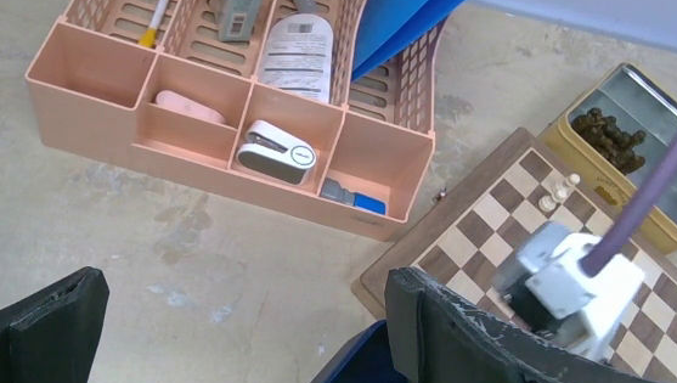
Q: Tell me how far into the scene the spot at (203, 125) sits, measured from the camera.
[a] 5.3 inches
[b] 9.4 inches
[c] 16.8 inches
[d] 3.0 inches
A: c
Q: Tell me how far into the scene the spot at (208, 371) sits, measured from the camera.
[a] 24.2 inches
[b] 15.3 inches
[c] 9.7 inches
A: b
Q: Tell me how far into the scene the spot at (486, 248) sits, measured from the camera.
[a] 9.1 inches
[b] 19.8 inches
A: b
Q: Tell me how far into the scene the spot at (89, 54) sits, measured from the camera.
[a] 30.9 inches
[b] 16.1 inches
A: b
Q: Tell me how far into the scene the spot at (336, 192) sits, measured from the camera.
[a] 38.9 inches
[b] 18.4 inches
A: b
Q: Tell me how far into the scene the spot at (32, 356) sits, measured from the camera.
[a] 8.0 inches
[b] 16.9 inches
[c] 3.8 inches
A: c
